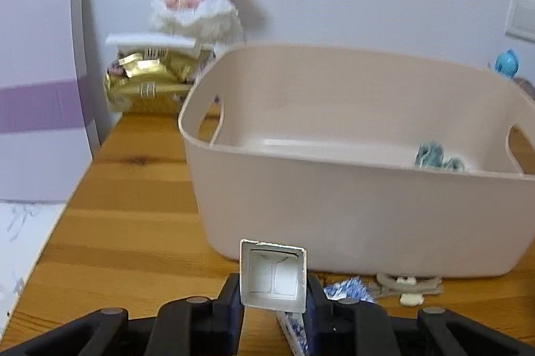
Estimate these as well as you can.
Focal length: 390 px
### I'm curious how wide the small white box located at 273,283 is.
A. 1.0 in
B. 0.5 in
A.

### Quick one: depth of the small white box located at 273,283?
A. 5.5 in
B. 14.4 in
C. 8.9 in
A.

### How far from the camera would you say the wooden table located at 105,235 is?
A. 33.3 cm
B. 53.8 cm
A.

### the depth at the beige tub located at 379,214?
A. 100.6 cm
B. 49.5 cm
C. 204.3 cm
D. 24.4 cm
D.

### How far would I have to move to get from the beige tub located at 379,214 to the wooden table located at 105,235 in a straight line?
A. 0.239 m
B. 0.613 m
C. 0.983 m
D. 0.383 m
A.

